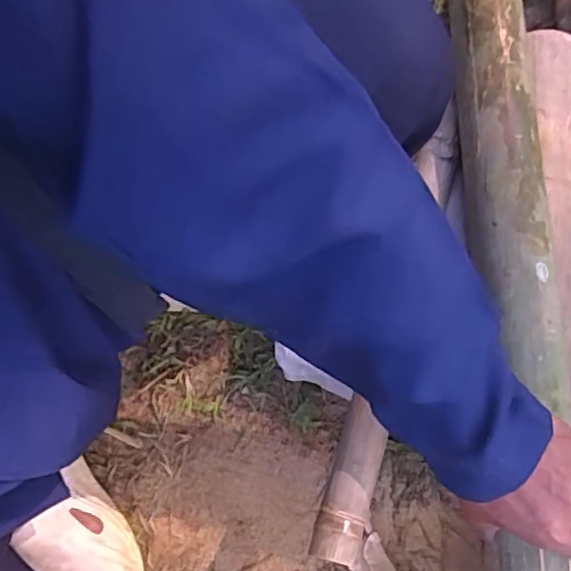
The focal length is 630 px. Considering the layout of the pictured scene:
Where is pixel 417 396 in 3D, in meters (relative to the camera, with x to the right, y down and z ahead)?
(0.079, 0.066, 0.354)

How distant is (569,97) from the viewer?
567mm

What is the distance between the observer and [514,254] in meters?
0.48

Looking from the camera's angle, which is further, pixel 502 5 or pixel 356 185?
pixel 502 5

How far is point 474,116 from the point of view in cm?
54.0

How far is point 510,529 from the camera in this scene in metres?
0.40

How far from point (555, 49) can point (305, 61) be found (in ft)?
1.40

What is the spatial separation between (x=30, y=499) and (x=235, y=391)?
24.0 cm

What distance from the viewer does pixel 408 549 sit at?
1.841ft

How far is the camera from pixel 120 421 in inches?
26.17

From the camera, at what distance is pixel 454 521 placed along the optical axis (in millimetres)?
556

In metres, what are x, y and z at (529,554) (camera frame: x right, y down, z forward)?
(0.172, 0.189, 0.403)

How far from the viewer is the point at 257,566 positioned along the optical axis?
1.974 feet

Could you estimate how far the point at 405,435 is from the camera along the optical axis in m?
0.40

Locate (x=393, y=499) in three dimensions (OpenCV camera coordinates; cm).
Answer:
(10.8, 20.9, 57.9)

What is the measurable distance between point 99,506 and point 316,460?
219mm

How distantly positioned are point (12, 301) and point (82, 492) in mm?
337

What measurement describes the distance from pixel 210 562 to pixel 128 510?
0.331 ft

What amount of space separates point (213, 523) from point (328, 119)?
484mm
